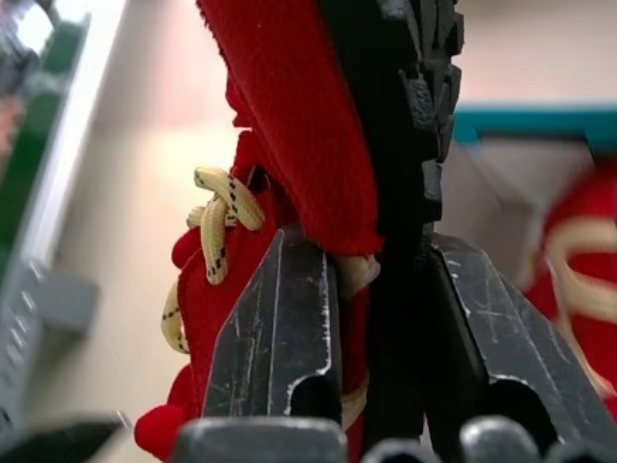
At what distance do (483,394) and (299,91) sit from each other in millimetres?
41

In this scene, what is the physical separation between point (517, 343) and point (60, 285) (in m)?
0.434

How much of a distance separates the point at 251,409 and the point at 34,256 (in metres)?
0.438

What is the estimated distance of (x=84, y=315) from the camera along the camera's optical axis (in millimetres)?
452

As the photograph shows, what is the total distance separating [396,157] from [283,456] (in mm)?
37

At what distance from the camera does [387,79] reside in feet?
0.214

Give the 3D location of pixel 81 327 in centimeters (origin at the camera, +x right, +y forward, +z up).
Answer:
(-18.0, 45.0, -7.6)

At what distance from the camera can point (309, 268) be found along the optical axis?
0.072 m

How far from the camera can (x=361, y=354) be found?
8.1 cm

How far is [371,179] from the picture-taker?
7.1cm

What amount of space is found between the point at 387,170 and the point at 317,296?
0.018 m

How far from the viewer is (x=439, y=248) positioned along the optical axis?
79mm

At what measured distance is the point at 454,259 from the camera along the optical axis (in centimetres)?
7.7

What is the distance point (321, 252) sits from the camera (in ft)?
0.247

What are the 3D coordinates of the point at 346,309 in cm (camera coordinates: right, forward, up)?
(0.5, 7.6, -1.1)

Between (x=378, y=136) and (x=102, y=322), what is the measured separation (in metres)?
0.426

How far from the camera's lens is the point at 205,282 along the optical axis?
0.127 meters

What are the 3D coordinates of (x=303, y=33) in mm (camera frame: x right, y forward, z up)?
(-1, 64, 23)
